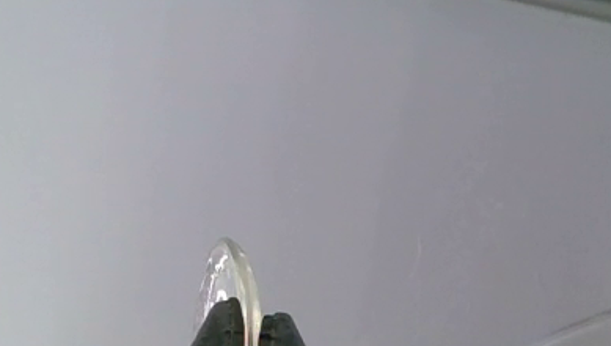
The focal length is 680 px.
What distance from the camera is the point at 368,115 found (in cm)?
75.6

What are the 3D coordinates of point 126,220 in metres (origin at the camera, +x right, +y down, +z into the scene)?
(-0.198, 0.053, 0.738)

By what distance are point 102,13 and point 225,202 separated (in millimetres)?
244

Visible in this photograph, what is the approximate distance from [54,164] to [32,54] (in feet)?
0.40

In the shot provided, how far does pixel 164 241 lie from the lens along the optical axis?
29.12 inches

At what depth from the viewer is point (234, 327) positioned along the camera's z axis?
0.12 meters

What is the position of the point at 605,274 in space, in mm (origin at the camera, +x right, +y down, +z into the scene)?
(333, 114, 765)

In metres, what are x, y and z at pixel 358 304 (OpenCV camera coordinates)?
(0.058, 0.147, 0.749)

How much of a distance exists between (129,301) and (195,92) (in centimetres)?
24.1

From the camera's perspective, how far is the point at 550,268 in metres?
0.76

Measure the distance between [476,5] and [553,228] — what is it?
258mm

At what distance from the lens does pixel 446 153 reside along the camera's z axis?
29.91 inches

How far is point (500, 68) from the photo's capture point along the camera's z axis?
76.5cm

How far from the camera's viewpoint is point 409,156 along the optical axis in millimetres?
757

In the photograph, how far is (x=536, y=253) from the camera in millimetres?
762

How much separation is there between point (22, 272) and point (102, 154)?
15.9 centimetres

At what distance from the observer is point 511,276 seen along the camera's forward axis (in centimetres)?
76.0

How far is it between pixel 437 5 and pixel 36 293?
21.31 inches
